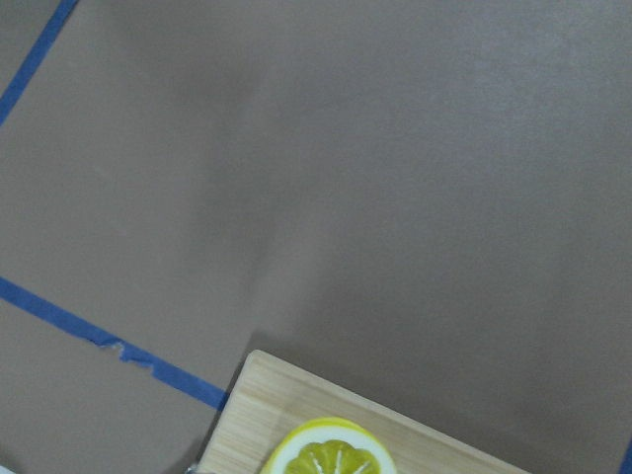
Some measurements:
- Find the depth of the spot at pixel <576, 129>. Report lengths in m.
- 0.262 m
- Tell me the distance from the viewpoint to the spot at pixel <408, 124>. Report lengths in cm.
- 26.2 cm
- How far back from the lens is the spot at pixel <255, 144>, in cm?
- 26.1 cm
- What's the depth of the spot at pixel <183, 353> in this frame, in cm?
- 24.6 cm
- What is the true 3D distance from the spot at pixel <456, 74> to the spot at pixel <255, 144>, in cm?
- 12.4 cm
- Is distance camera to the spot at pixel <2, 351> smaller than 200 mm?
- no
